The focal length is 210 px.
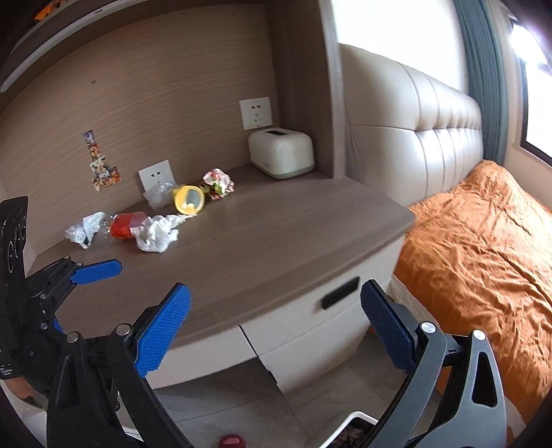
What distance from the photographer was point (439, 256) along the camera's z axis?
1.733 ft

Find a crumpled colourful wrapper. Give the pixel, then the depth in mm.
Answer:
[217,184], 384 mm

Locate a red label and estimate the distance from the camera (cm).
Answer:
(126, 224), 31.6 cm

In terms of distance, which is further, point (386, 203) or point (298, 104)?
point (298, 104)

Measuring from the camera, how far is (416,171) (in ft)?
1.970

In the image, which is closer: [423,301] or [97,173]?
[97,173]

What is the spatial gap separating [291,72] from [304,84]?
5.9cm

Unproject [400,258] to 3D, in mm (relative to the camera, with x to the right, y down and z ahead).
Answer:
(397, 103, 586)

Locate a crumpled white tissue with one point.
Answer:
[157,233]

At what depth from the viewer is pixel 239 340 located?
26.3 centimetres

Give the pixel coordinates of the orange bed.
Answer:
(483,241)

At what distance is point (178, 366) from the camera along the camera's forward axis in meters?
0.235

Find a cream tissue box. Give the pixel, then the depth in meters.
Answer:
[281,153], 0.427 meters

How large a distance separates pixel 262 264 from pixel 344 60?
2.005 ft

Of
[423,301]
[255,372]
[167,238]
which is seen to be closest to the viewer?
[167,238]

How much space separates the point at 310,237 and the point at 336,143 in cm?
22.9

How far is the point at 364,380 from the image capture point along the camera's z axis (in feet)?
2.222

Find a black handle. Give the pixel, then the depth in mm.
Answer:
[340, 298], 320 mm

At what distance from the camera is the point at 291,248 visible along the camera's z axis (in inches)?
11.12

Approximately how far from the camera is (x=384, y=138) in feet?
1.736

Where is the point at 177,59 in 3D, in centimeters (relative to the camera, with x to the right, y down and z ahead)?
(-23.7, -40.2, 34.7)

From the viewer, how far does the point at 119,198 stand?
45.1cm

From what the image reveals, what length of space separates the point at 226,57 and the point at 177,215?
0.411 meters
